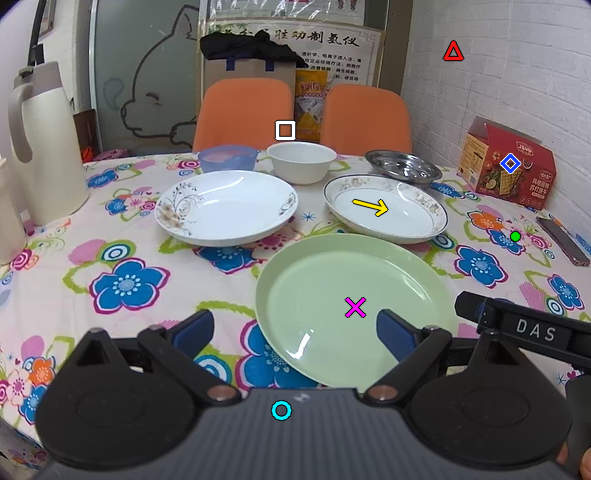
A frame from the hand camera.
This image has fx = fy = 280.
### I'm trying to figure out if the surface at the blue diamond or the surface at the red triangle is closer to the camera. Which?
The surface at the blue diamond.

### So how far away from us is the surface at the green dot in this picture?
39cm.

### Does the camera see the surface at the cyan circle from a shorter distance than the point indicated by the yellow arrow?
Yes.

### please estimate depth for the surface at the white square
92cm.

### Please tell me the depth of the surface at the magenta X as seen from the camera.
25cm.

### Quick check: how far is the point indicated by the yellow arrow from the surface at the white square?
64cm.

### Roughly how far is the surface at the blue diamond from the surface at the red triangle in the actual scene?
71cm.

